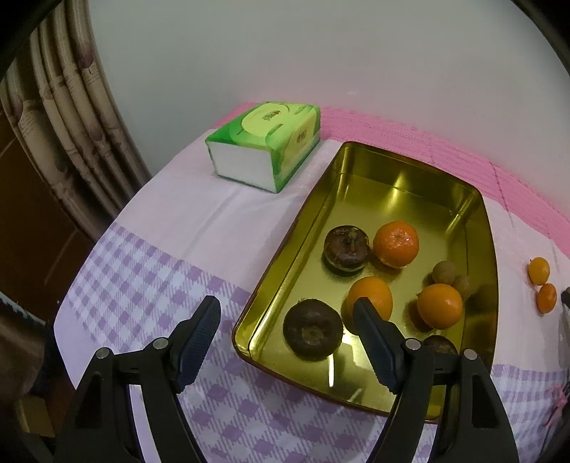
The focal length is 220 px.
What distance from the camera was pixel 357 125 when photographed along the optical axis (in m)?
0.358

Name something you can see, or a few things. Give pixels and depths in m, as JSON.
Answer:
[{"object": "gold tin", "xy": [410, 167], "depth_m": 0.224}, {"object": "green tissue pack", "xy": [265, 142], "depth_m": 0.220}]

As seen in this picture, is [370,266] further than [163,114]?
No

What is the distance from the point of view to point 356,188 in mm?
257

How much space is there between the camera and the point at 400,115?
0.347 m

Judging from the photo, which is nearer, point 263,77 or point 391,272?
point 391,272

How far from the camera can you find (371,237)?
0.711 feet

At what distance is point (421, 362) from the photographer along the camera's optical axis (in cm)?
5.8

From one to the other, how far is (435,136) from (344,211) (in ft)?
1.062

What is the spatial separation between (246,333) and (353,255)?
0.352ft

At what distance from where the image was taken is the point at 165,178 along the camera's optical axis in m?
0.309

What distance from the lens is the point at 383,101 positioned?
34.1 cm

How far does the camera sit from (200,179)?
295 mm

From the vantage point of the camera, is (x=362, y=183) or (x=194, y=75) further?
(x=194, y=75)

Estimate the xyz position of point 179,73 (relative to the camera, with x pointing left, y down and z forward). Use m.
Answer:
(0.298, -0.473, 0.433)

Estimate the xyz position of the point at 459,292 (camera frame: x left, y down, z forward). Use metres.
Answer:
(-0.162, 0.048, 0.152)

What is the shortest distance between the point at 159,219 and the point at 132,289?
0.099 metres
